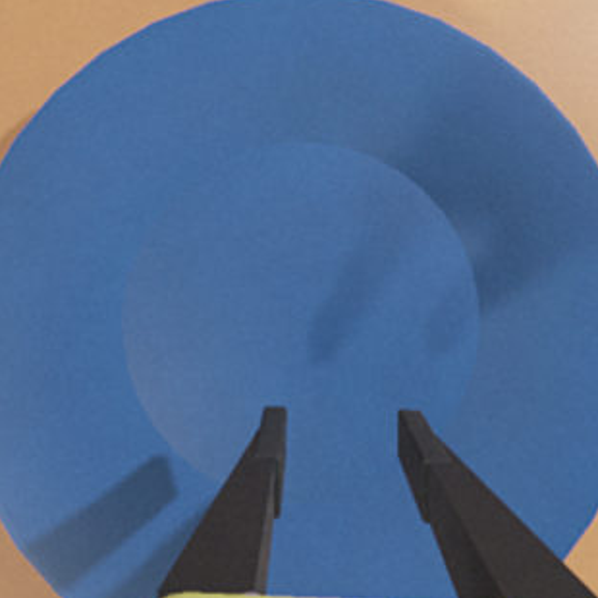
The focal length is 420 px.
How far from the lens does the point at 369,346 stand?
15.6 centimetres

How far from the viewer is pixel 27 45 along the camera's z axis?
0.13 metres

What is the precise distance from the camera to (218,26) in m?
0.12

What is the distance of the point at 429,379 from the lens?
159 millimetres

